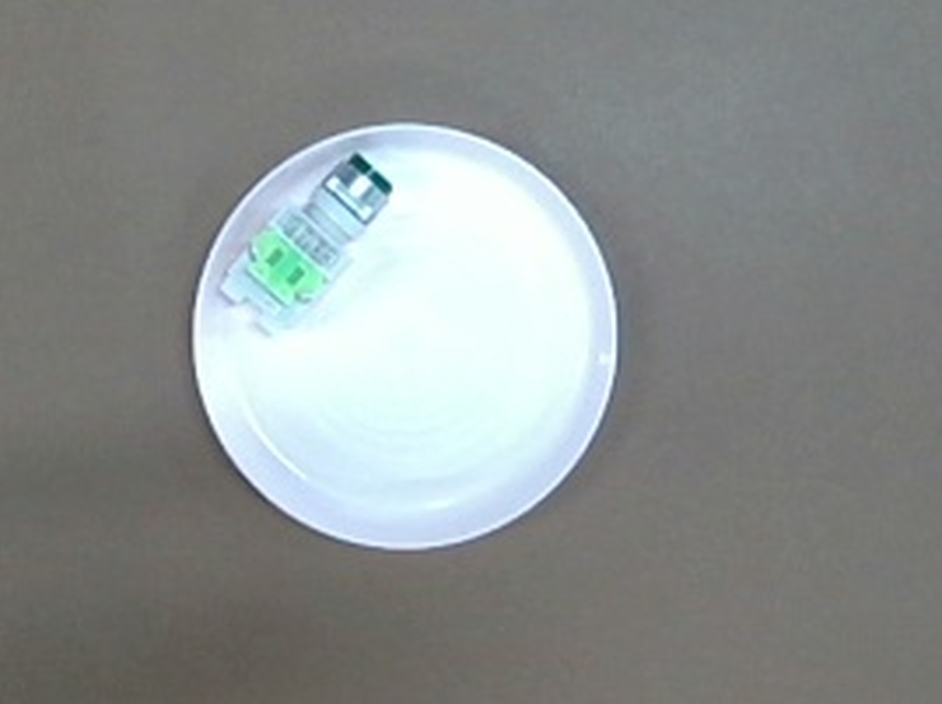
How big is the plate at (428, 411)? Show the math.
Physical size ≈ 18.3 cm
Opposite edges: (404, 127), (404, 548)
Size in pixels = 548 - 127 = 421 px
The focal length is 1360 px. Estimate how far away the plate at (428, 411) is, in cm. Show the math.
Depth = focal length × physical size / size in pixels = 1360 × 18.3 / 421 = 59.1 cm
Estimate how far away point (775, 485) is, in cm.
61.2
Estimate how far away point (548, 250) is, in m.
0.591
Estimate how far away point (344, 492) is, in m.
0.607
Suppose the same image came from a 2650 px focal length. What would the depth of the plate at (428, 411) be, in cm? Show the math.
Depth = focal length × physical size / size in pixels = 2650 × 18.3 / 421 = 115.2 cm
